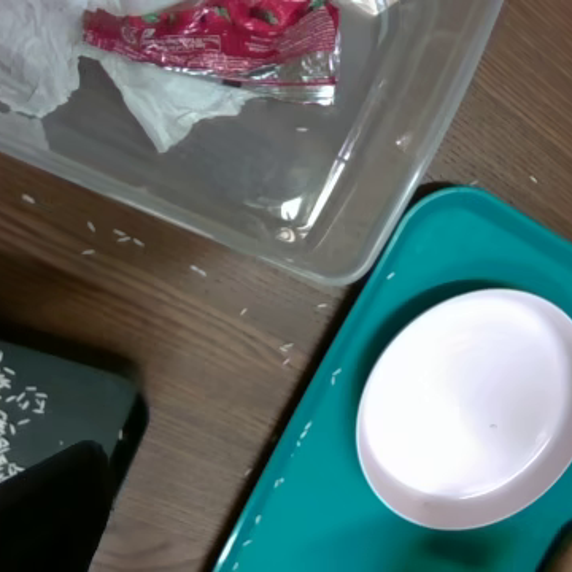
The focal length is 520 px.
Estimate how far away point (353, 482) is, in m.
0.378
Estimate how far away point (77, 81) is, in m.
0.269
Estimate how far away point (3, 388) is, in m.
0.300
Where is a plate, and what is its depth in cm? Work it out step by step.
Location: (475, 407)
Edges: (383, 502), (568, 317)
Span in the image = sqrt((568 - 383)**2 + (502 - 317)**2) = 262 px
True span ~ 19.2 cm
Distance = focal length * true span / span in the image = 520 * 19.2 / 262 = 38.1 cm
